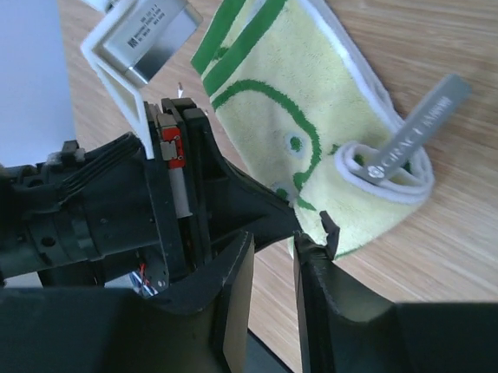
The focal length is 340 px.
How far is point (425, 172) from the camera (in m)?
0.183
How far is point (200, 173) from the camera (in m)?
0.181
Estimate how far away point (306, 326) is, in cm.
9.3
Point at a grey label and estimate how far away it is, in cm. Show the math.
Position in the image: (452, 90)
Endpoints: (365, 179), (463, 81)
Apparent size = sqrt((463 - 365)**2 + (179 - 81)**2) = 139 px
Physical size ~ 6.1 cm
Depth = focal length * physical size / apparent size = 340 * 6.1 / 139 = 14.9 cm
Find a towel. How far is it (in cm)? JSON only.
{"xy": [305, 111], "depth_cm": 22.2}
